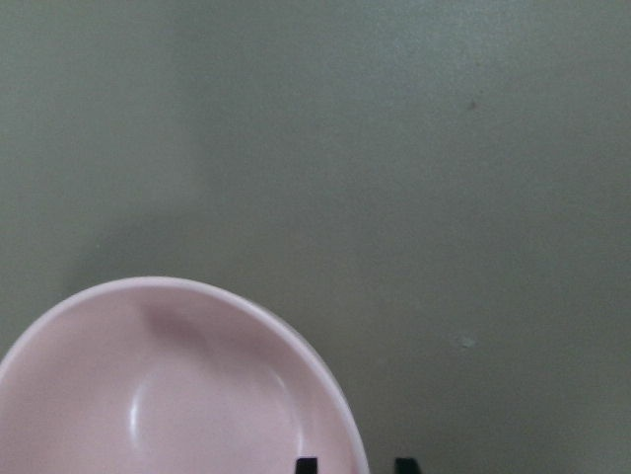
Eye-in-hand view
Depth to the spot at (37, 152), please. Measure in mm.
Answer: 215
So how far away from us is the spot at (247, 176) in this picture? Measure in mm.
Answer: 197
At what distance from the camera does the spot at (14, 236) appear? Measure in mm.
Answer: 217
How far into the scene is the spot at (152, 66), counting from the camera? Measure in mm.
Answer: 206
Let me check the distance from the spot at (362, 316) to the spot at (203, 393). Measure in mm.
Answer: 73
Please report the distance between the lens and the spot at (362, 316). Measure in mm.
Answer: 188
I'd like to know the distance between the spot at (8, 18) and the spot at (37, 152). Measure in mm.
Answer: 69
